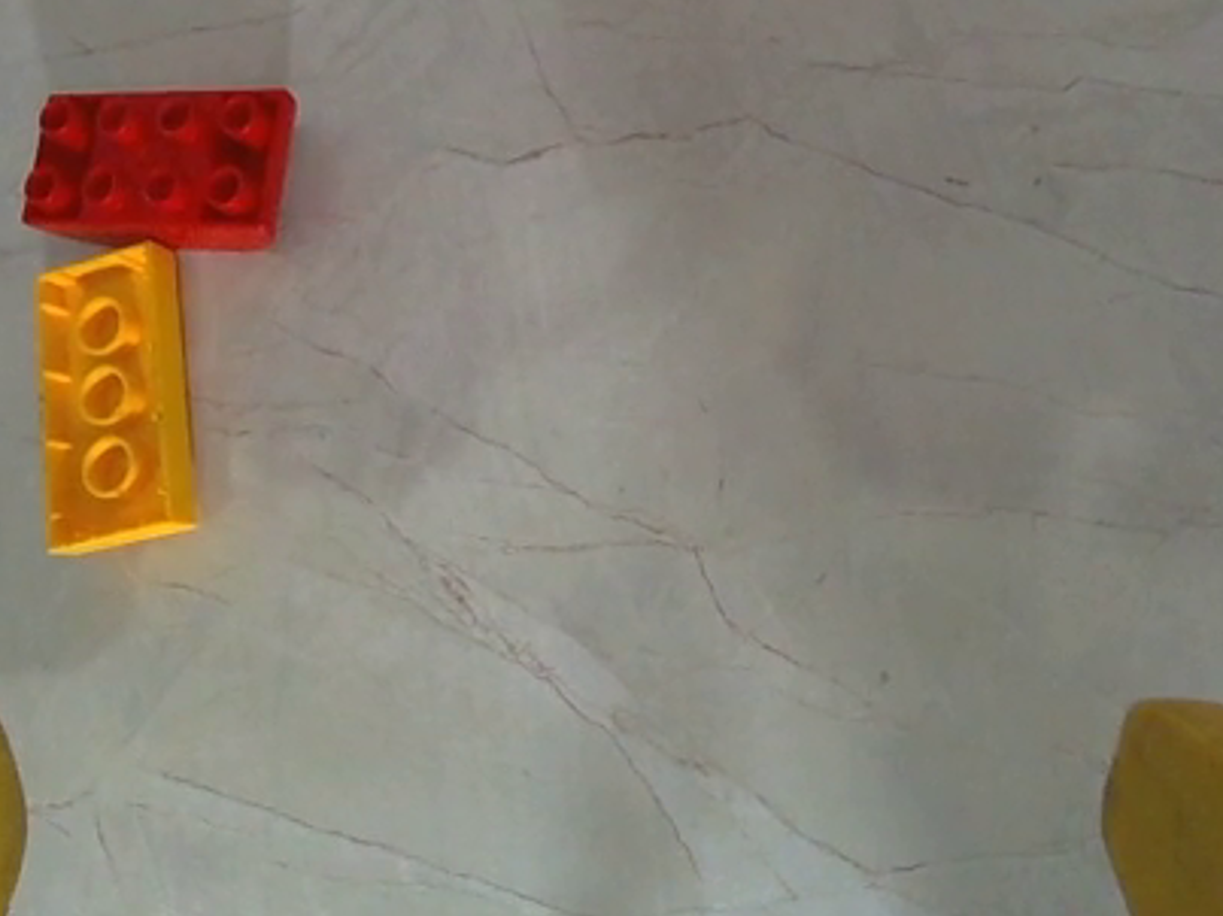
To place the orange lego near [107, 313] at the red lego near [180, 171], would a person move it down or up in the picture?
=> up
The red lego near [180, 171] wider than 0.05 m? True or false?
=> false
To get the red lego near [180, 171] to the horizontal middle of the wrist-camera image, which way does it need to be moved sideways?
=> right
